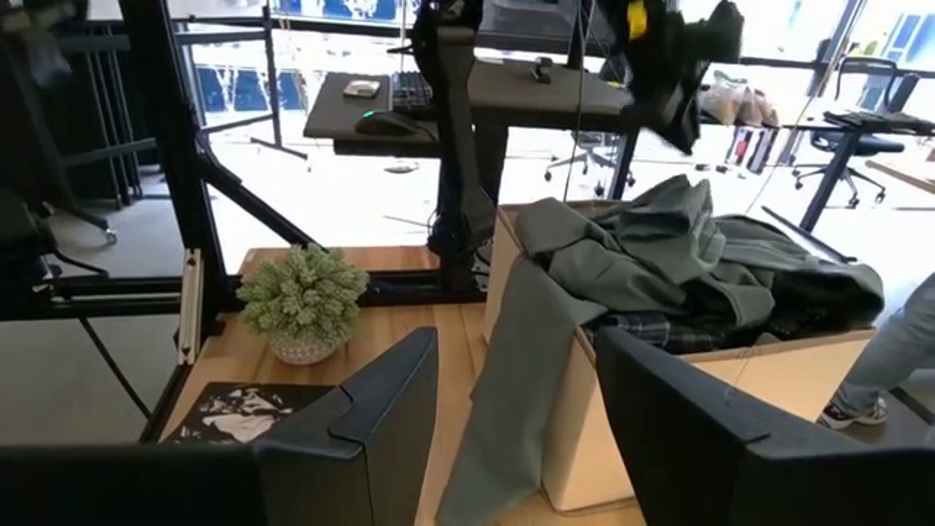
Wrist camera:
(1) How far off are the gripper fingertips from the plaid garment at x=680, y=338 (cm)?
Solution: ~34.4 cm
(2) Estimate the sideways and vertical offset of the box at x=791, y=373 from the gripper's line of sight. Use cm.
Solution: 28.0 cm right / 18.9 cm down
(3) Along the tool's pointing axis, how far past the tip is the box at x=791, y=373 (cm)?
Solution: ~27.5 cm
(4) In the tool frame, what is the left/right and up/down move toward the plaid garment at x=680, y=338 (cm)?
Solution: 16.6 cm right / 14.6 cm down
